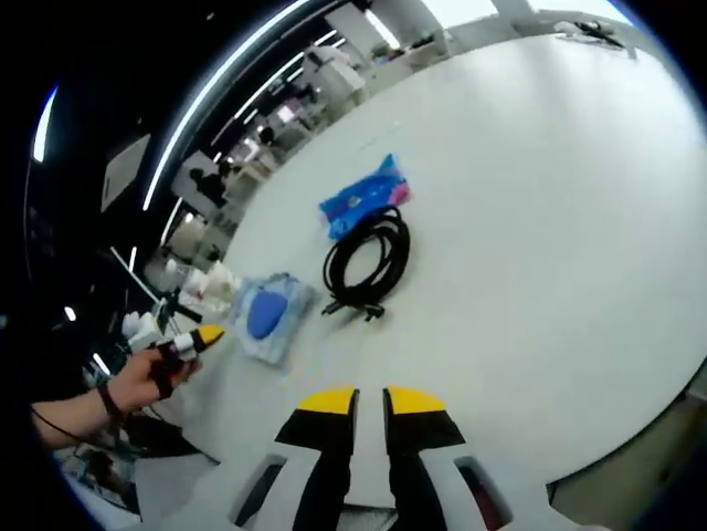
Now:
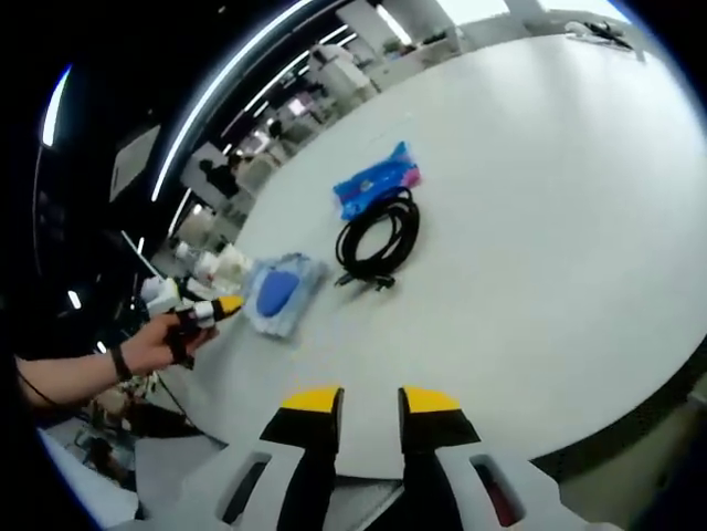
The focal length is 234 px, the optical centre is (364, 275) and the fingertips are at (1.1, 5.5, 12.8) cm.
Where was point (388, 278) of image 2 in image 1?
[377, 307]
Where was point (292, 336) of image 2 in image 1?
[282, 362]
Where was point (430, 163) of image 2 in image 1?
[419, 172]
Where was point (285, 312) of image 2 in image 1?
[275, 337]
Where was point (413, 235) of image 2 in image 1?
[403, 259]
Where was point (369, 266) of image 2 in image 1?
[358, 292]
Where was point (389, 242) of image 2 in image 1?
[378, 267]
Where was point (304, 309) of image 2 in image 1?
[293, 334]
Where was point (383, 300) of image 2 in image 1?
[374, 329]
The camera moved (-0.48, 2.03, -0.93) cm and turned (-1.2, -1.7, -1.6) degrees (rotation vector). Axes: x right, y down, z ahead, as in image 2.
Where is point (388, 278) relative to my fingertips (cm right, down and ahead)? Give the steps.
Same point in image 1: (377, 307)
Lens distortion: small
Corrected for the turn = (377, 307) rotated by (1.2, 1.7, 1.6) degrees = (383, 303)
Parallax in y = 303 - 278 = 25 px
Pixels from centre = 303 - 275 = 28 px
Depth = (focal length * move down - pixels from centre * move ahead) / parallax = (234 * 2.03 - 28 * (-0.93)) / 25 = (475.02 - (-26.04)) / 25 = 501.06 / 25 = 20.0 cm
Right of the camera = (x - centre x) * depth / focal length = (388 - 364) * 20.0 / 234 = 2.1 cm
Down from the camera = (y - centre y) * depth / focal length = (278 - 275) * 20.0 / 234 = 0.3 cm
From the fingertips = (right, down, depth) - fingertips = (2.1, 0.3, 20.0) - (1.1, 5.5, 12.8) = (1.0, -5.2, 7.2) cm
Between the fingers? no
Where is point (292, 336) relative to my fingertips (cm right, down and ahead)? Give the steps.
Same point in image 1: (282, 362)
Lens distortion: too large to triangulate
Estimated depth: about 26.2 cm
Right of the camera: about -8.6 cm
Down from the camera: about 7.2 cm
From the fingertips = (right, down, depth) - fingertips = (-8.6, 7.2, 26.2) - (1.1, 5.5, 12.8) = (-9.7, 1.7, 13.4) cm
Between the fingers? no
